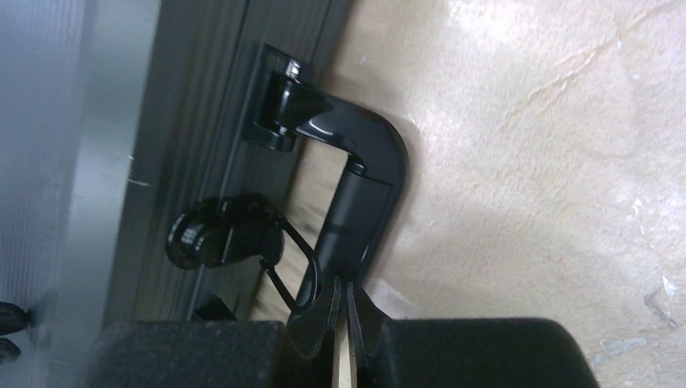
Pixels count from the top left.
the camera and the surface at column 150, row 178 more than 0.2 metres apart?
no

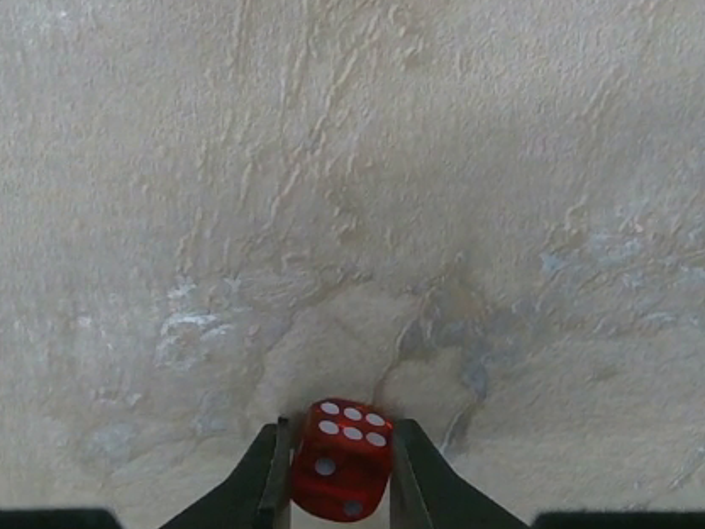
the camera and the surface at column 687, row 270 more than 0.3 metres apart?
no

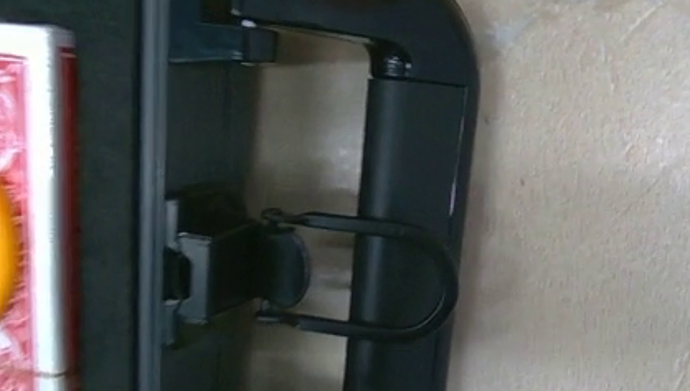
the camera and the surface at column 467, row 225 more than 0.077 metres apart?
yes

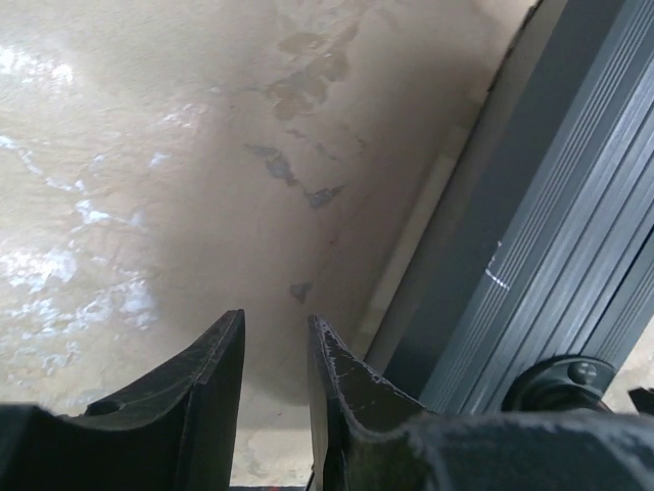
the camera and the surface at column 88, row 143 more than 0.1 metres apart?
yes

